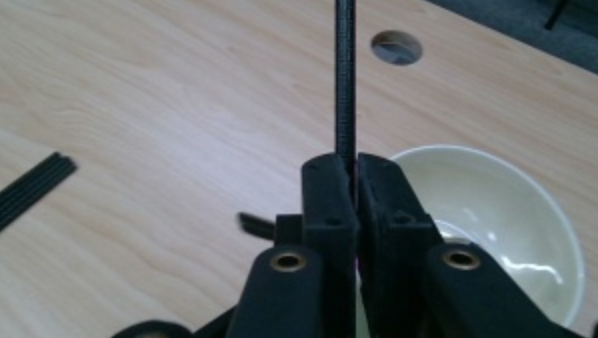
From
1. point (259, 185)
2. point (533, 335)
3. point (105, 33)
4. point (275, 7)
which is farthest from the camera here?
point (275, 7)

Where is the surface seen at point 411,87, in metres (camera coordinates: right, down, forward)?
(0.099, -0.073, 0.380)

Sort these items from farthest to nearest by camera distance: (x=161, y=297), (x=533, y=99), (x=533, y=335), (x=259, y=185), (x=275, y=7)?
(x=275, y=7) → (x=533, y=99) → (x=259, y=185) → (x=161, y=297) → (x=533, y=335)

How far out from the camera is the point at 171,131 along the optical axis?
1.130 feet

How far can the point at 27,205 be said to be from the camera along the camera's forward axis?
303 mm

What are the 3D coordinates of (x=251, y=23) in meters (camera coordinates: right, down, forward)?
(-0.046, -0.142, 0.419)

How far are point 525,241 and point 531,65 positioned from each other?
0.22 metres

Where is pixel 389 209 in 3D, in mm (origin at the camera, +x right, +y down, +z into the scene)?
(17, 7, 80)

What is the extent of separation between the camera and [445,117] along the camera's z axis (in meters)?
0.36

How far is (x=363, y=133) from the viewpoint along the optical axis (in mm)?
351

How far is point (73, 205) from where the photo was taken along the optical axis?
0.31 m

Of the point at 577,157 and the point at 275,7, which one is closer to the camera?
the point at 577,157

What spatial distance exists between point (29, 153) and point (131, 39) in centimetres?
13.9

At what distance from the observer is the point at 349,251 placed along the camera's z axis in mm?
75

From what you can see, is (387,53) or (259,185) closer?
(259,185)

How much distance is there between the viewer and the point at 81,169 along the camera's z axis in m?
0.32

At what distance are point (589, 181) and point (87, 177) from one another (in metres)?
0.38

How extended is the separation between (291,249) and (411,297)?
23 millimetres

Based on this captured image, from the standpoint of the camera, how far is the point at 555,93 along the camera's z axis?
382mm

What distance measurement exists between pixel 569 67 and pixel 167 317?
0.41 metres

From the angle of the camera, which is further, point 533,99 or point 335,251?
point 533,99

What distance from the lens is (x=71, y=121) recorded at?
1.138 ft

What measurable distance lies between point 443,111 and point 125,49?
287 mm
